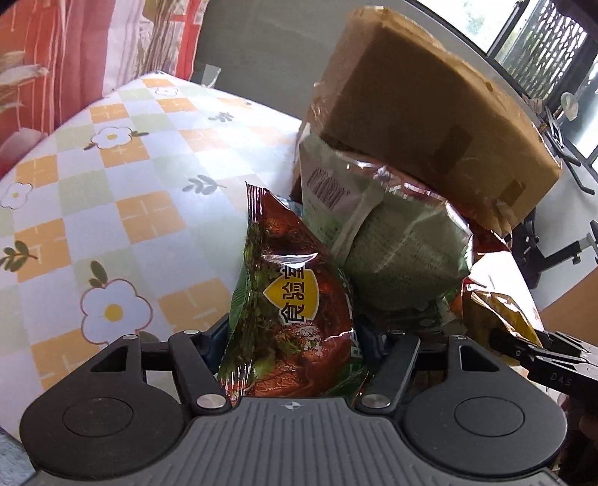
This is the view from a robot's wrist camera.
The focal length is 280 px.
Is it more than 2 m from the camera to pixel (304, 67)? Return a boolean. False
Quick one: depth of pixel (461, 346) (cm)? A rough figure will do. I'd estimate 8 cm.
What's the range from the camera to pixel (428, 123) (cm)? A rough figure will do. Somewhere near 22 cm.
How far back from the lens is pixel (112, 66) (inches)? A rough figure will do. 13 in.
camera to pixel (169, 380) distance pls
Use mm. Its depth is about 154 mm.
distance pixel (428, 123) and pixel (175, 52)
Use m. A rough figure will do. Just about 0.62 m.
